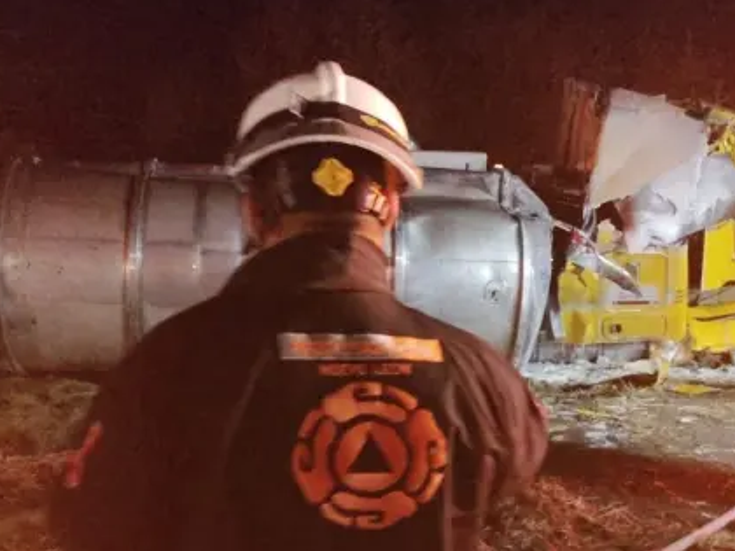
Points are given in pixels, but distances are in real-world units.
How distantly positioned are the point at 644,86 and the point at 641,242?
11.3 meters

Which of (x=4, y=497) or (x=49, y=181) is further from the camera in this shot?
(x=49, y=181)

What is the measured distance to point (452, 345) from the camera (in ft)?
5.02

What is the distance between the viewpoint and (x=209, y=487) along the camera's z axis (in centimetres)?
140

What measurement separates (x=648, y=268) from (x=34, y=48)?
1249cm

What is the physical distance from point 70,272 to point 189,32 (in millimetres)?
11844

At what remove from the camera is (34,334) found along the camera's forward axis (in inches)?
269

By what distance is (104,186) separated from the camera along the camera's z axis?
6.83 m

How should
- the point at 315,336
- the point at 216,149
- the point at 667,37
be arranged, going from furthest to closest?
1. the point at 667,37
2. the point at 216,149
3. the point at 315,336

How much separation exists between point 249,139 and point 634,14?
65.3 ft

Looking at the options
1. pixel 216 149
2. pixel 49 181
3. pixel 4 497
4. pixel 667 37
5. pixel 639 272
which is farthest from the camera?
pixel 667 37

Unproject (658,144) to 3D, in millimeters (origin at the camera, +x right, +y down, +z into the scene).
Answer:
(2287, -1029, 7922)

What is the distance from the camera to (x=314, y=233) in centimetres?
148

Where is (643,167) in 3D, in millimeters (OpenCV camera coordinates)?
(2170, -853, 7940)

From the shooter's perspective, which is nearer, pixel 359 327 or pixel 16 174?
pixel 359 327

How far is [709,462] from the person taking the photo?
6.35m

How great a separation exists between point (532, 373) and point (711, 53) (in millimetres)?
13351

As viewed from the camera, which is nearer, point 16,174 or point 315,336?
point 315,336

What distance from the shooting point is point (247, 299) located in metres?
1.44

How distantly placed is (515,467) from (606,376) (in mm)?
7065

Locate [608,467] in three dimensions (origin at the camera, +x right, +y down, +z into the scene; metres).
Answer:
(1.50, 1.20, 6.23)

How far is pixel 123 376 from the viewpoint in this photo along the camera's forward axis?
1395mm

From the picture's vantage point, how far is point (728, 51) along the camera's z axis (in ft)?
64.6
